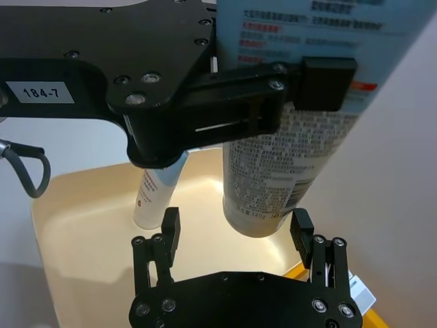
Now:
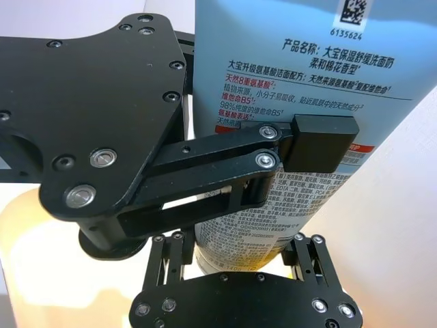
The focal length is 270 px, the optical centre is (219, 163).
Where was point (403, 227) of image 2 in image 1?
[415, 213]
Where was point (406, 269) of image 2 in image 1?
[420, 255]
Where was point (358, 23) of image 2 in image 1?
out of view
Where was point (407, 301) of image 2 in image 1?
[422, 287]
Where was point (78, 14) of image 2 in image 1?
hidden
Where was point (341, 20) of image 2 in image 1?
out of view
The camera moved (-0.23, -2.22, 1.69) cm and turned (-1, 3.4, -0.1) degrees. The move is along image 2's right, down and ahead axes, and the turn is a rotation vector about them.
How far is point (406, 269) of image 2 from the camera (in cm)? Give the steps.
Match in image 1: (420, 255)
Lens distortion: small
Without the rotation = (420, 255) rotated by (1, -3.4, 0.1) degrees = (395, 246)
Disparity in y = 246 - 269 = -23 px
Pixels from centre = 246 - 163 = 83 px
Depth = (focal length × move down - pixels from centre × move ahead) / disparity = (270 × (-2.22) - 83 × 1.69) / (-23) = (-599.4 - 140.27) / (-23) = -739.67 / (-23) = 32.2 cm
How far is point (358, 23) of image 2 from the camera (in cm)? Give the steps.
Match in image 1: out of view, so can't triangulate
Depth by eye ≈ 6.1 cm
